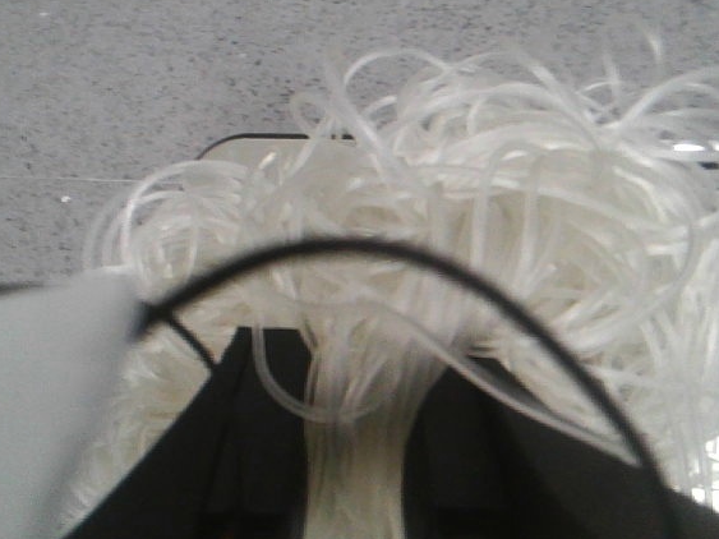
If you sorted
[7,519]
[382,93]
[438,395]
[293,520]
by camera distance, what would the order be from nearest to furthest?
[293,520]
[438,395]
[7,519]
[382,93]

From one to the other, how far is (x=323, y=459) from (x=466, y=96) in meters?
0.090

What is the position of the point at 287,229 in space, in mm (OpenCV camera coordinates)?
(-16, -9, 140)

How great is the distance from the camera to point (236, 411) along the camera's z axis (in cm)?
8.8

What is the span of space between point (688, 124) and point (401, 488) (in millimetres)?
178

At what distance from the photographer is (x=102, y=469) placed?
0.495 feet

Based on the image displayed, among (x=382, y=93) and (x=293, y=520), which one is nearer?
(x=293, y=520)

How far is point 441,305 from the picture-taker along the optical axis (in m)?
0.114

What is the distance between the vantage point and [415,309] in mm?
114

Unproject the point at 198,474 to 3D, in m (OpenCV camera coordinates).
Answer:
(-0.019, 0.024, 0.075)

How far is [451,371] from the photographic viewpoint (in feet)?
0.333

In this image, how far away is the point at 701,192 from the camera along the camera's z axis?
138 mm

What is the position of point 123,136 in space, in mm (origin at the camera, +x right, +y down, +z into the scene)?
(-107, -60, 281)

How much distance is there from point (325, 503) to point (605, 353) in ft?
0.207

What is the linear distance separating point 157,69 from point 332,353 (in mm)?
231

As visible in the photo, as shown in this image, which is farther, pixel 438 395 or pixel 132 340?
pixel 132 340

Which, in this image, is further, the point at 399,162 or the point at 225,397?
the point at 399,162

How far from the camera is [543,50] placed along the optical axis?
9.77 inches

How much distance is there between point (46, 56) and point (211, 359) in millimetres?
242

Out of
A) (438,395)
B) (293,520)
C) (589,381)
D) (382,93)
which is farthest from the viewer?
(382,93)

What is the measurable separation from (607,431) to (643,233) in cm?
4.0

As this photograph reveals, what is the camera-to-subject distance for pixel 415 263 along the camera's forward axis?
12.1 cm

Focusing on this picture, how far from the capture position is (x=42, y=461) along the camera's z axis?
15.2cm
